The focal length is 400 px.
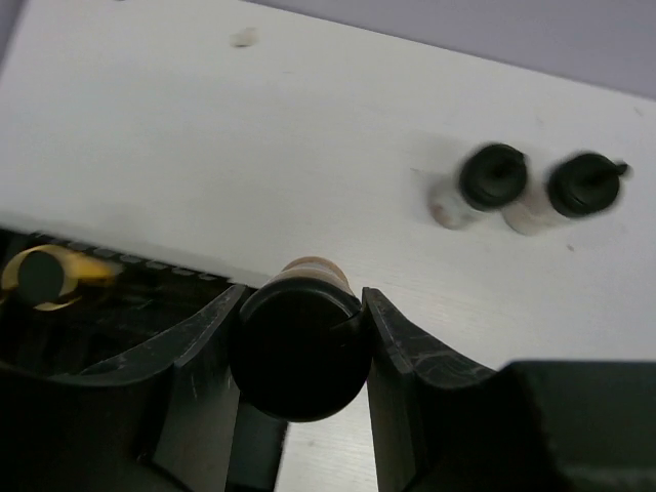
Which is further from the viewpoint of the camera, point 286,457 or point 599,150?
point 599,150

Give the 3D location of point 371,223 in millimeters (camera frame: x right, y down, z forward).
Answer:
(60, -30, 472)

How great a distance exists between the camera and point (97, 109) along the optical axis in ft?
1.55

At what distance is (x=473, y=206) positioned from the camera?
0.39 m

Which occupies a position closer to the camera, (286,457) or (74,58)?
(286,457)

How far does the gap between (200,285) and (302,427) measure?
19.0cm

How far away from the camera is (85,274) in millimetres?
288

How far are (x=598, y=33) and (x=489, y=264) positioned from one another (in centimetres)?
28.1

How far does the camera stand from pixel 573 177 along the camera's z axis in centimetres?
37.4

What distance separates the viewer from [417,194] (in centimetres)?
48.0

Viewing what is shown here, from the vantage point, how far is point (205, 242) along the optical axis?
45.8 cm

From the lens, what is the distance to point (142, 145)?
0.47 m

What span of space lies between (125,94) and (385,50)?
324 millimetres

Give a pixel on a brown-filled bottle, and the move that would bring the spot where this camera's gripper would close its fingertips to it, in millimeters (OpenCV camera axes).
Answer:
(296, 357), offset (-1, 13, -37)

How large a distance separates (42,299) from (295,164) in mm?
295

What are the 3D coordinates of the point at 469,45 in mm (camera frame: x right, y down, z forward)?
(188, -256, 500)

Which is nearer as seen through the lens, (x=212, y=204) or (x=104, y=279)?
(x=104, y=279)

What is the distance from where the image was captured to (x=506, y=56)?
1.656 ft
